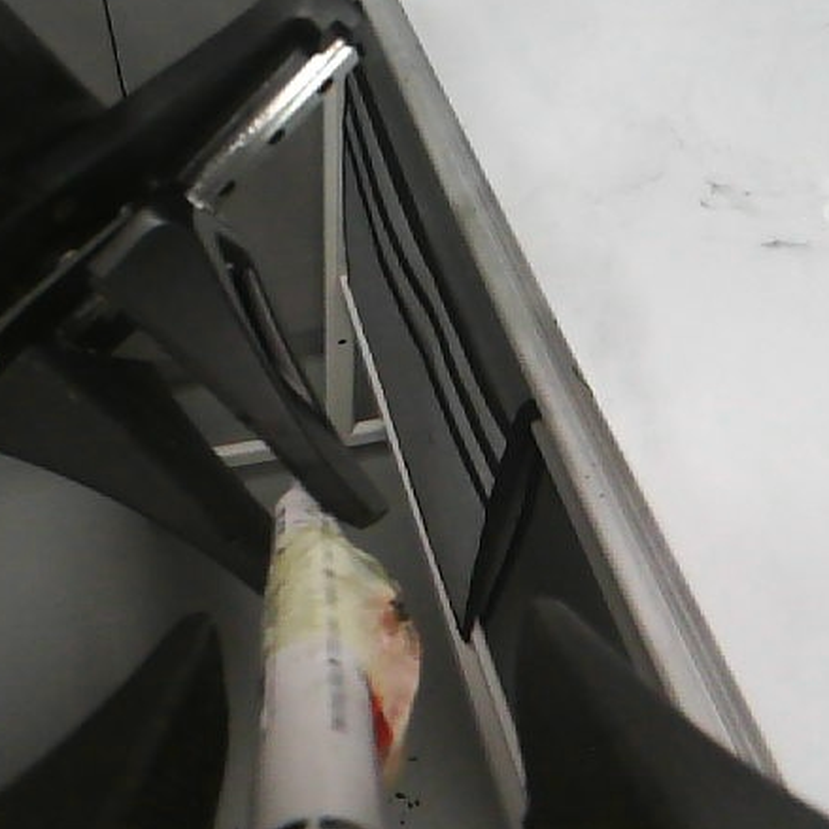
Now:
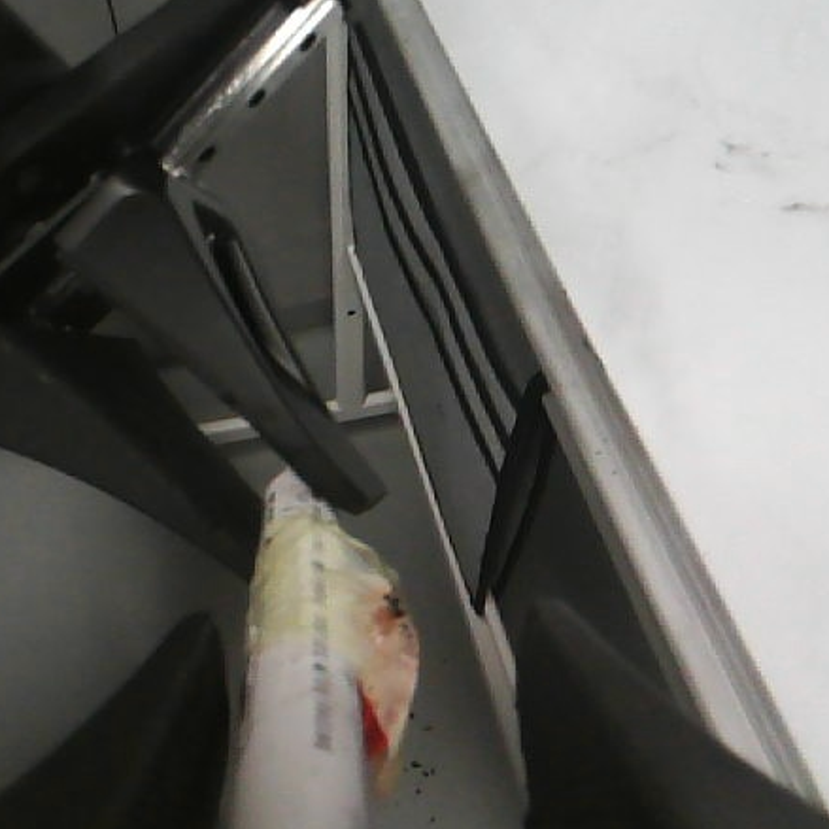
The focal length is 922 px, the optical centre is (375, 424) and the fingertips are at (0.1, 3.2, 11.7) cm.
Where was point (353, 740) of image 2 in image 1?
[365, 725]
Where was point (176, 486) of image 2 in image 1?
[191, 501]
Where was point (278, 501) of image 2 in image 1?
[289, 514]
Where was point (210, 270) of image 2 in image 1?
[230, 297]
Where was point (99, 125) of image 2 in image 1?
[130, 161]
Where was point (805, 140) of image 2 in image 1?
[786, 180]
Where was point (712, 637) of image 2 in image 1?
[694, 653]
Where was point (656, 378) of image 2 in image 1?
[642, 406]
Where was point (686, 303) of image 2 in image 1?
[671, 333]
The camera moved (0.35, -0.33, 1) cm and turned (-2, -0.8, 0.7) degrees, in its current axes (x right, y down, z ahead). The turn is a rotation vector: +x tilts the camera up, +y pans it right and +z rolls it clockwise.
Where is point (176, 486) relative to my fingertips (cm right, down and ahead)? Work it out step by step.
Match in image 1: (191, 501)
Lens distortion: small
Corrected for the turn = (191, 501) rotated by (2, 0.8, -0.7) degrees = (206, 471)
Parallax in x = 206 - 176 = 30 px
Pixels from centre = 206 - 375 = -169 px
Depth = (focal length * move right - pixels from centre * move ahead) / parallax = (922 * 0.35 - (-169) * 1) / 30 = (322.7 - (-169)) / 30 = 491.7 / 30 = 16.4 cm
Right of the camera = (x - centre x) * depth / focal length = (176 - 375) * 16.4 / 922 = -3.5 cm
Down from the camera = (y - centre y) * depth / focal length = (486 - 424) * 16.4 / 922 = 1.1 cm
Offset = (right, down, depth) - fingertips = (-3.5, 1.1, 16.4) - (0.1, 3.2, 11.7) = (-3.6, -2.1, 4.7) cm
Between the fingers? no
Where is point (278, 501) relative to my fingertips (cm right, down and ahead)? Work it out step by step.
Match in image 1: (289, 514)
Lens distortion: small
Corrected for the turn = (289, 514) rotated by (2, 0.8, -0.7) degrees = (303, 482)
Parallax in x = 303 - 278 = 25 px
Pixels from centre = 303 - 375 = -72 px
Depth = (focal length * move right - pixels from centre * move ahead) / parallax = (922 * 0.35 - (-72) * 1) / 25 = (322.7 - (-72)) / 25 = 394.7 / 25 = 15.8 cm
Right of the camera = (x - centre x) * depth / focal length = (278 - 375) * 15.8 / 922 = -1.7 cm
Down from the camera = (y - centre y) * depth / focal length = (501 - 424) * 15.8 / 922 = 1.3 cm
Offset = (right, down, depth) - fingertips = (-1.7, 1.3, 15.8) - (0.1, 3.2, 11.7) = (-1.8, -1.9, 4.1) cm
Between the fingers? no
